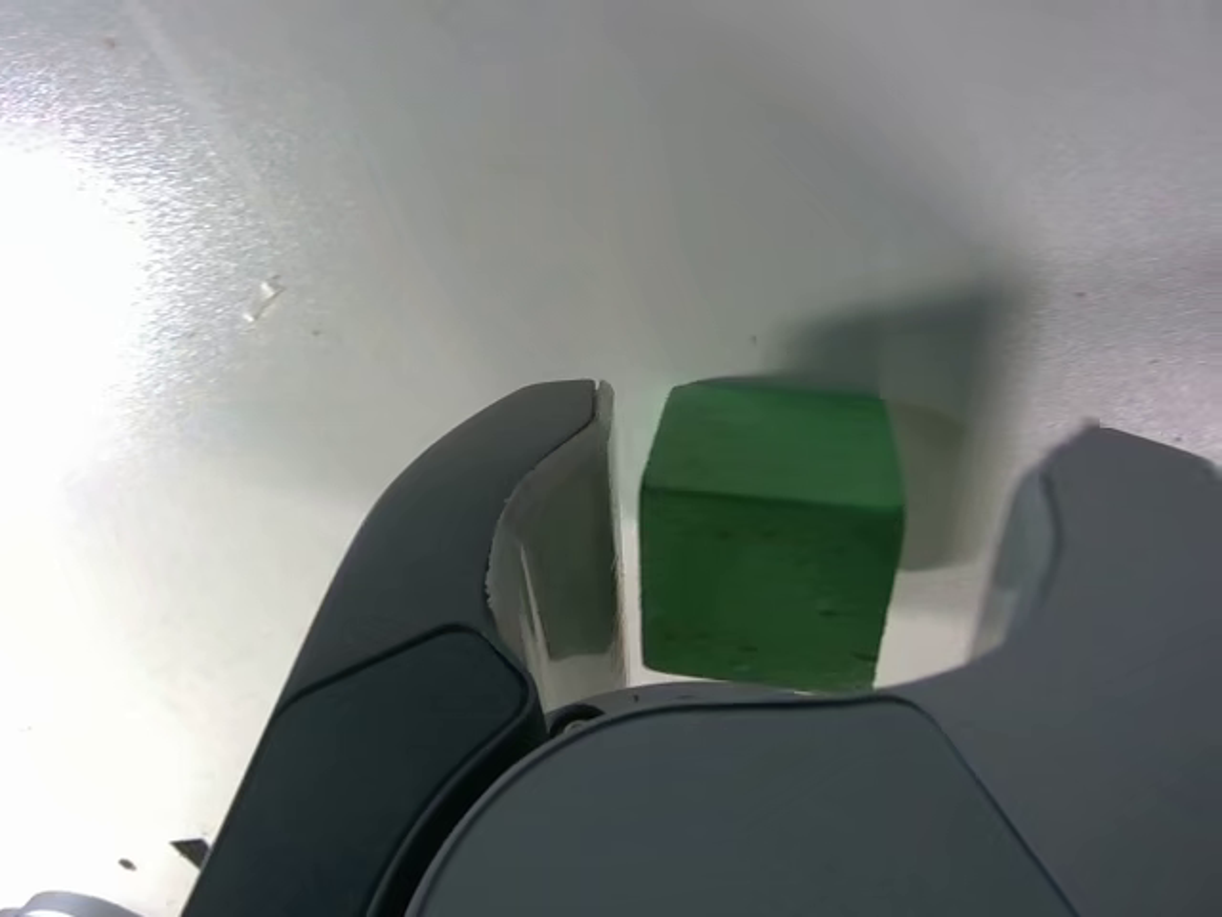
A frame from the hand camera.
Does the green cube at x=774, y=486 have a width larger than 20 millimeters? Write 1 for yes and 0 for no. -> 1
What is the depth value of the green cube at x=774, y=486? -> Around 10.9 centimeters
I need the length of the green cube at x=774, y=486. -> Around 5.2 centimeters
